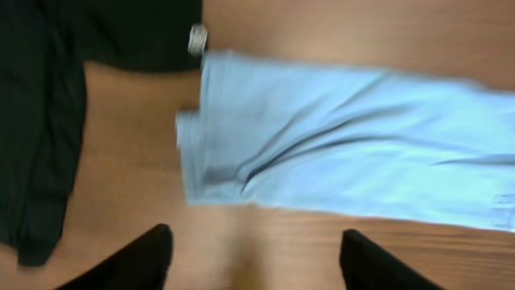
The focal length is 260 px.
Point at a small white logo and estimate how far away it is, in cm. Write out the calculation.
Position in the image: (199, 31)
Opposite edges: (195, 56), (200, 23)
Size in the image = √((200 - 195)² + (56 - 23)²) = 33 px
Physical size ≈ 3.7 cm
Depth = focal length · physical size / size in the image = 260 · 3.7 / 33 = 29.2 cm
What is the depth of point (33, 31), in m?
0.28
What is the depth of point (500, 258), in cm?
37.2
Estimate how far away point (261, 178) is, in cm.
34.4
